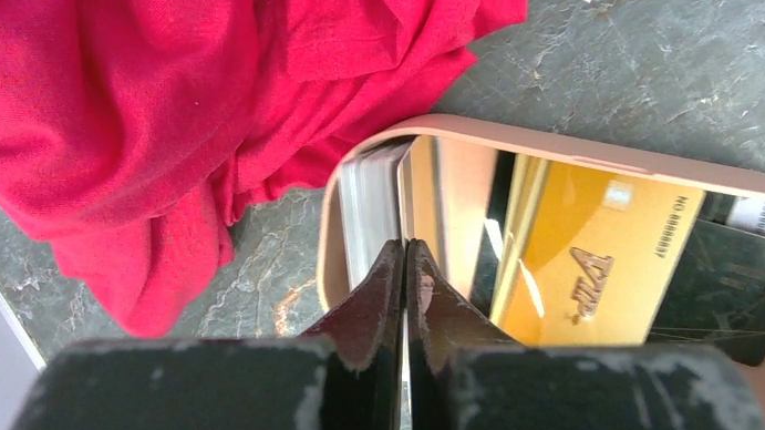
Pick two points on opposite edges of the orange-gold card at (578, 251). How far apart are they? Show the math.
Actual size ~ 5.1 cm
Edge pixels: (528, 231), (666, 288)
Size in the image = sqrt((666 - 528)**2 + (288 - 231)**2) = 149 px
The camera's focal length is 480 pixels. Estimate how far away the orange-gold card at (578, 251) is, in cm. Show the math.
Depth = focal length * actual size / size in the image = 480 * 5.1 / 149 = 16.4 cm
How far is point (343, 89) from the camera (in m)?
0.179
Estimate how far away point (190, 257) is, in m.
0.204
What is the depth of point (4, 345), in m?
0.311
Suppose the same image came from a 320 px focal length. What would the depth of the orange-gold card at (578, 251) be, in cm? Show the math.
Depth = focal length * actual size / size in the image = 320 * 5.1 / 149 = 11.0 cm
